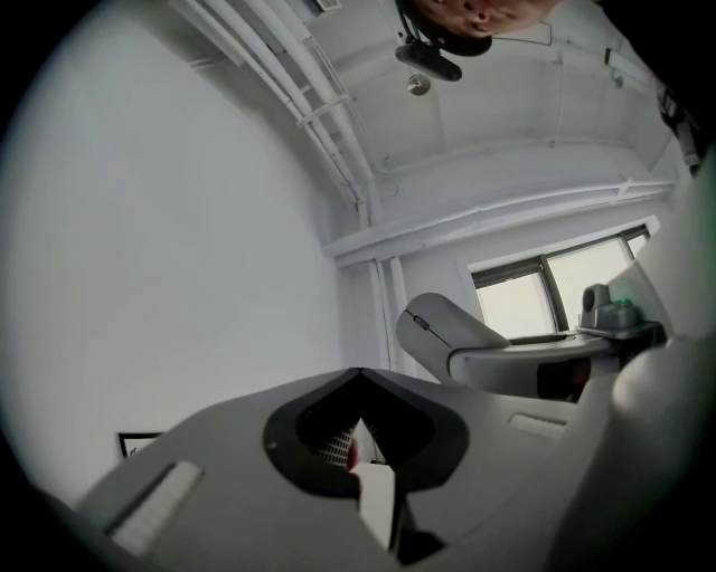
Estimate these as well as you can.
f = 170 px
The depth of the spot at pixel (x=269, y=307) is 0.79 meters.
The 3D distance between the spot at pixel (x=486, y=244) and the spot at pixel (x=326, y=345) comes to 1.71 meters.
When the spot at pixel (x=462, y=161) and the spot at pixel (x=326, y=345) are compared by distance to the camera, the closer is the spot at pixel (x=326, y=345).
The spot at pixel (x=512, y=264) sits 1.43 meters from the camera.
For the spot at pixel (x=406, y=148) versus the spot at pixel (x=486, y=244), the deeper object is the spot at pixel (x=406, y=148).
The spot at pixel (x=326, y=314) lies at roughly 1.24 meters from the camera.
